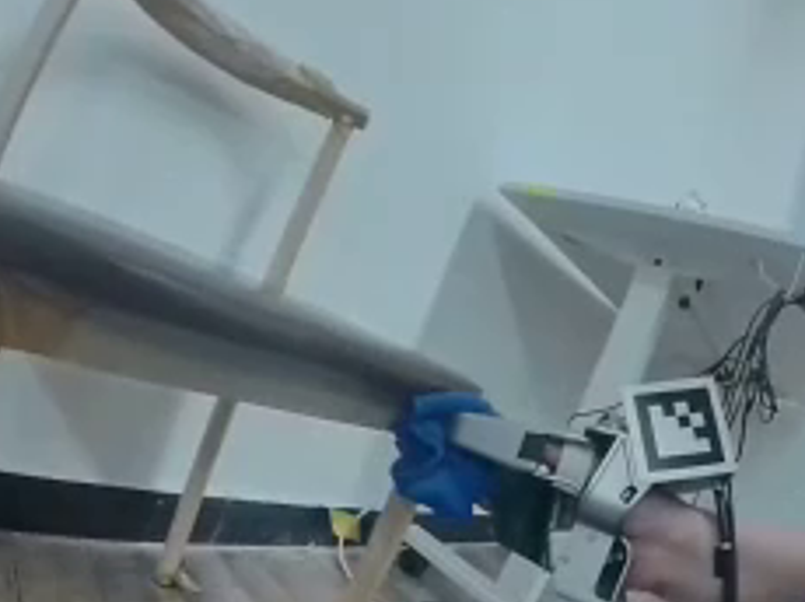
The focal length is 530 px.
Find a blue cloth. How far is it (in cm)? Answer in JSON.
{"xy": [446, 477], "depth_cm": 36.2}
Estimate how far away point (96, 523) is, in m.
0.664
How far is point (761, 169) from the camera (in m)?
1.701
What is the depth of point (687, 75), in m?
1.356
